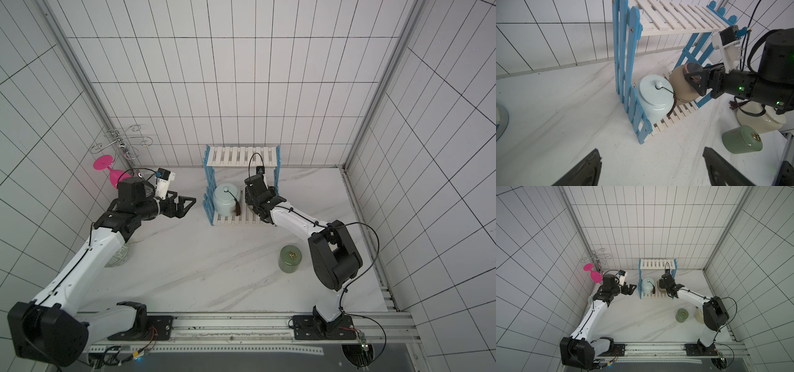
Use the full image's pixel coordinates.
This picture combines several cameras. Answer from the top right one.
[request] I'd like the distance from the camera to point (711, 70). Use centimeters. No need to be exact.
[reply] That's 25 centimeters.
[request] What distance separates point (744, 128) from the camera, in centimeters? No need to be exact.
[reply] Its depth is about 36 centimeters.
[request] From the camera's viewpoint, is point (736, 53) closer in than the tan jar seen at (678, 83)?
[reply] Yes
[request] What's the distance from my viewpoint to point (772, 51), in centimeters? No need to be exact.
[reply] The depth is 17 centimeters.
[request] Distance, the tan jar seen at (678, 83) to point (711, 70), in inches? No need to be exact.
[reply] 4 inches
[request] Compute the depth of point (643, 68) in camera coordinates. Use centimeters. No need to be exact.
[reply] Maybe 50 centimeters.
